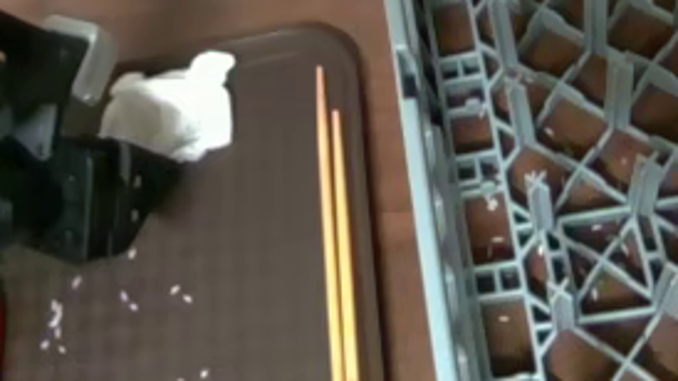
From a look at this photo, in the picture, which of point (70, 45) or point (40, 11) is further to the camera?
point (40, 11)

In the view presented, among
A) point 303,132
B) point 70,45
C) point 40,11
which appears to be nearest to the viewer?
point 70,45

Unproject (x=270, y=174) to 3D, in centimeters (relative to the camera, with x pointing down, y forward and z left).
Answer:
(-1.1, 52.2, 4.4)

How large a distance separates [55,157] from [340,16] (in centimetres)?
21.8

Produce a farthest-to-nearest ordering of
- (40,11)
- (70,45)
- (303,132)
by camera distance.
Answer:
(40,11), (303,132), (70,45)

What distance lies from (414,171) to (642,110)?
16.2 centimetres

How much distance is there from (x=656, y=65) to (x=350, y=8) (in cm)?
20.7

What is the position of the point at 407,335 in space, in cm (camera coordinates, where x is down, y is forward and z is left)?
(8.1, 46.8, -3.9)

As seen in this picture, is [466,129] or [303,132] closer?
[466,129]

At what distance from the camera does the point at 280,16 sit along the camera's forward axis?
56.5cm

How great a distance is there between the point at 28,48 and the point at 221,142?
146 millimetres

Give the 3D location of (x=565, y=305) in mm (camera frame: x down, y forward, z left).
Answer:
(60, 431, -119)

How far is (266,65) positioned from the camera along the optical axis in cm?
55.0

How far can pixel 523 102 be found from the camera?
1.412 feet

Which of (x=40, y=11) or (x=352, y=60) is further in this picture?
(x=40, y=11)

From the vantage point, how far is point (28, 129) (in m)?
0.434

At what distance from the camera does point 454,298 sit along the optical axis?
38.9 centimetres

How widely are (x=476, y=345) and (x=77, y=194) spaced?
225 millimetres

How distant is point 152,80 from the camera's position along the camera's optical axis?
557mm

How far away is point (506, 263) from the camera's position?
453 mm

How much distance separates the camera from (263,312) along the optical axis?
0.495 metres

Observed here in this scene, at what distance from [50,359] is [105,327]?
0.041m

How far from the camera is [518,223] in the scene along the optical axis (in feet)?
1.516
